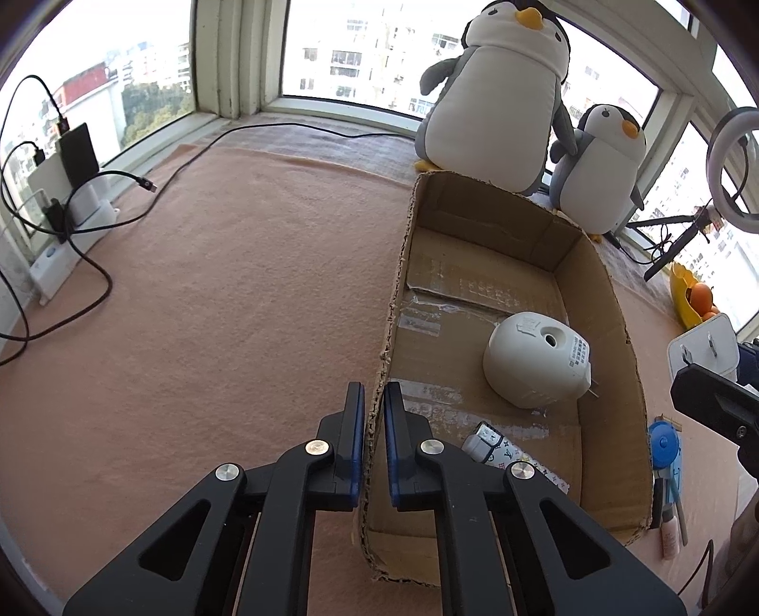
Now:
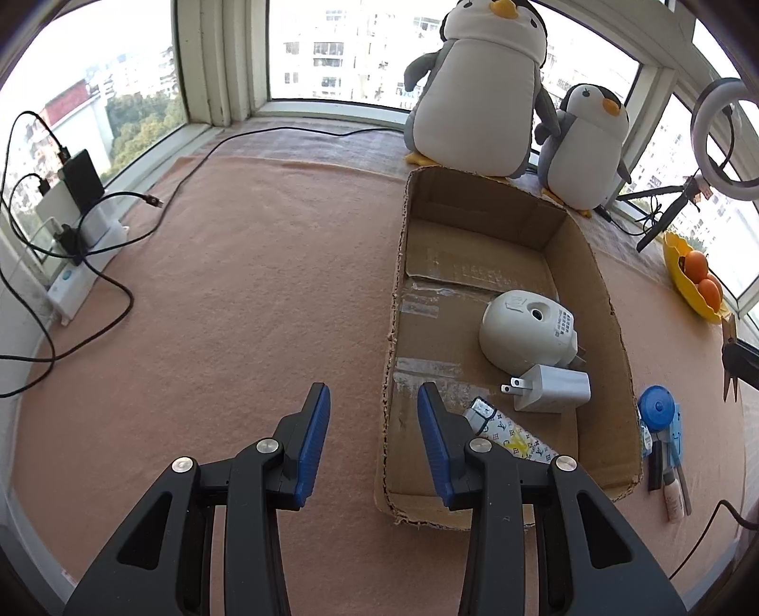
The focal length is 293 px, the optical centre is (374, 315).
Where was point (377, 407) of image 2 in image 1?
hidden
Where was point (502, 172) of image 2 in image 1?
[513, 189]
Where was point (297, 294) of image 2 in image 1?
[284, 296]
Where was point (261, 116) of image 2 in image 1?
[270, 112]
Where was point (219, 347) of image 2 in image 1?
[193, 348]
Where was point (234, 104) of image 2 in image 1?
[243, 98]
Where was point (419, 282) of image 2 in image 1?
[420, 296]
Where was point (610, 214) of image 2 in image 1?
[619, 241]
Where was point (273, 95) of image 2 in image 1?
[285, 92]
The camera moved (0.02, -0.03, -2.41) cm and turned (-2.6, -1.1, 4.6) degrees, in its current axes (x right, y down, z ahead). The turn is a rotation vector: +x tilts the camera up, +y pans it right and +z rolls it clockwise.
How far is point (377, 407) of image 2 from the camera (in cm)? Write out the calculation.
Same point in image 1: hidden, so can't triangulate
Estimated depth ≈ 18.0 cm
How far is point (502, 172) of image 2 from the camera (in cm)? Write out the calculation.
Same point in image 1: (513, 189)
Lens distortion: too large to triangulate
Estimated depth ≈ 33.9 cm
